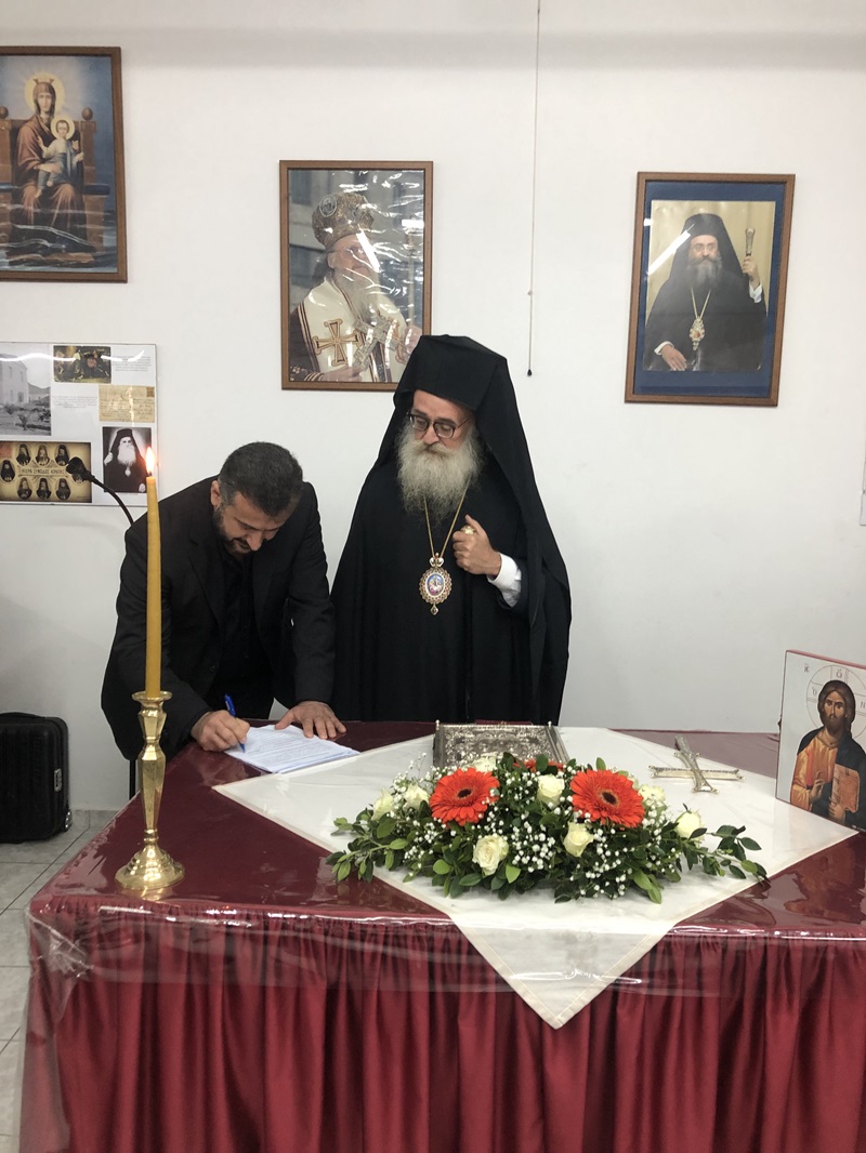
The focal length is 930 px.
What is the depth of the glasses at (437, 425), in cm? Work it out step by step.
Endpoints: (406, 423), (470, 425)
Physical span ≈ 16.3 cm
Apparent span = sqrt((470 - 406)^2 + (425 - 423)^2) = 64 px
Depth = focal length * physical span / apparent span = 930 * 16.3 / 64 = 236.9 cm
